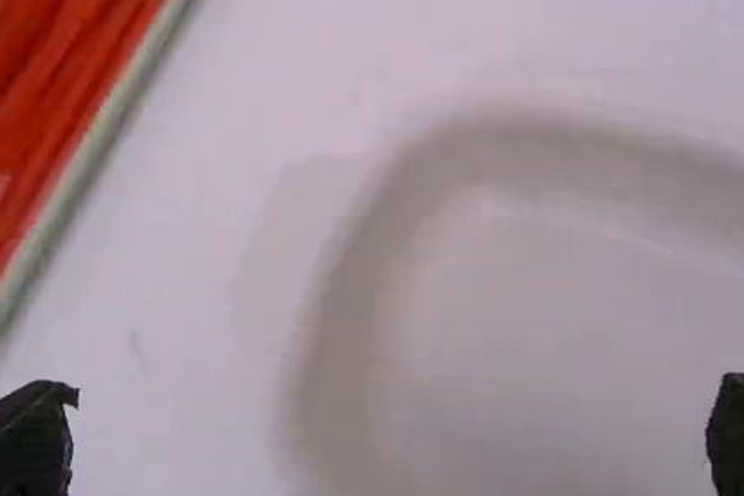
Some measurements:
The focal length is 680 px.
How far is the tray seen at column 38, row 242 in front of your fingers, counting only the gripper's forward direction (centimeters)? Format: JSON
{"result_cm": 15.0}
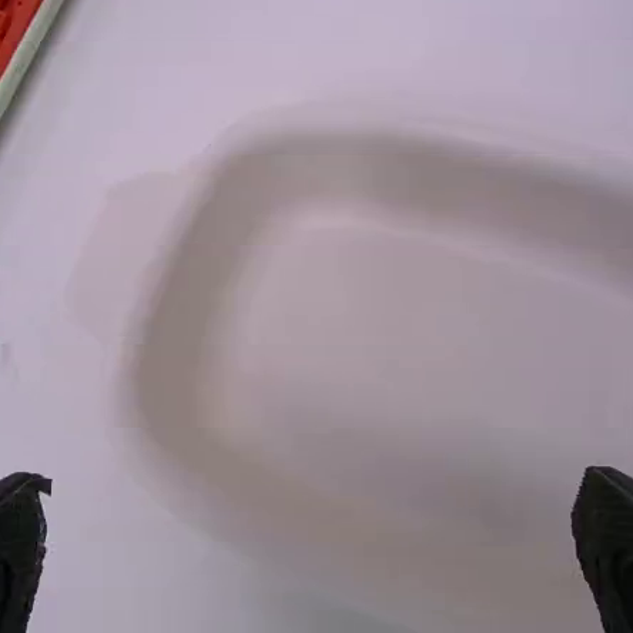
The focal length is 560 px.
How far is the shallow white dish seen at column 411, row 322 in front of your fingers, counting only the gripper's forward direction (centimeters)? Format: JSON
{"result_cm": 11.0}
